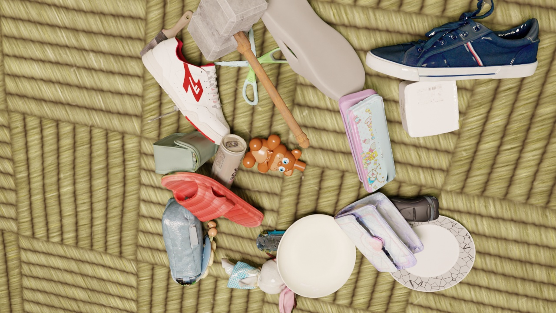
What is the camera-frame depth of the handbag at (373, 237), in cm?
83.0
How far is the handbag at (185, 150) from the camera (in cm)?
83.4
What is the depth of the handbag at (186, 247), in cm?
90.6
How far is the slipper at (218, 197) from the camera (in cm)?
83.5
